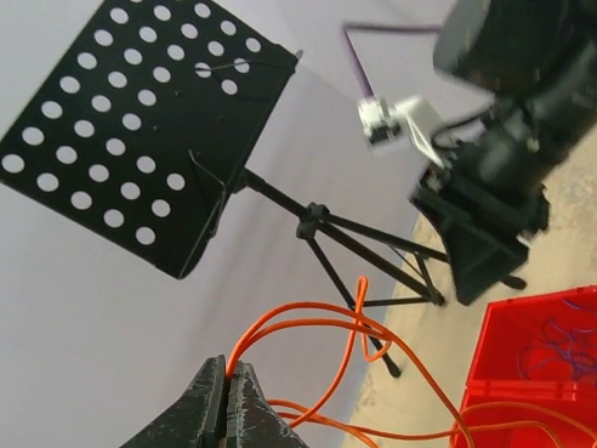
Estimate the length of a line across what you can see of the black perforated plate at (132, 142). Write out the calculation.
Real size ≈ 26.7 cm
Opposite edges: (57, 65), (243, 167)
Size in the image = √((243 - 57)² + (167 - 65)²) = 212 px
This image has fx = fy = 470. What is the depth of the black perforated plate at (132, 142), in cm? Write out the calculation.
Depth = focal length · real size / size in the image = 470 · 26.7 / 212 = 59.2 cm
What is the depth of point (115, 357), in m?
0.809
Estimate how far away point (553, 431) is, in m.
0.534
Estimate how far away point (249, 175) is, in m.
0.679
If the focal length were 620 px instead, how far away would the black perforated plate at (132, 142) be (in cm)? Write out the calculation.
Depth = focal length · real size / size in the image = 620 · 26.7 / 212 = 78.1 cm
